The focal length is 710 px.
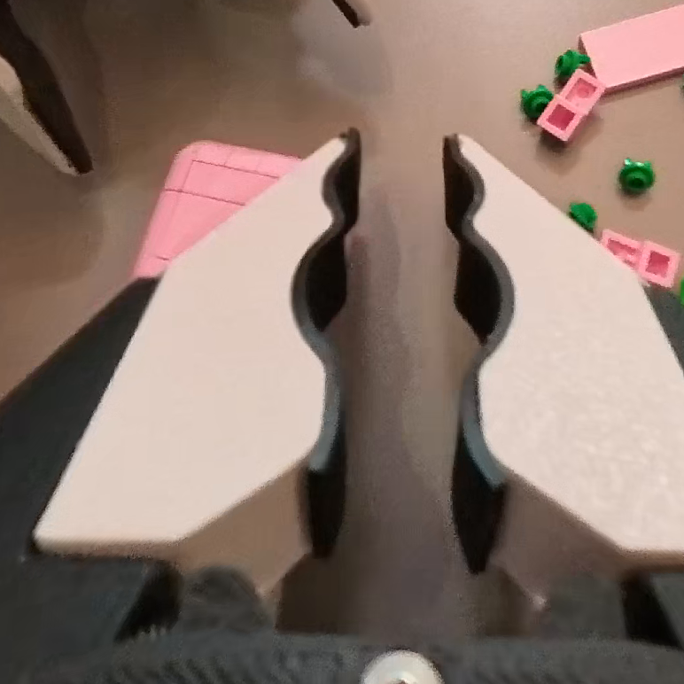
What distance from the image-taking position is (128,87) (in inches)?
7.22

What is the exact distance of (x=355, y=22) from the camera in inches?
5.91

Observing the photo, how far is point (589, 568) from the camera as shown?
0.226 feet

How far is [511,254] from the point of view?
0.097 m

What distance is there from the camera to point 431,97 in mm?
166

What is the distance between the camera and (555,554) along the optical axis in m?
0.072
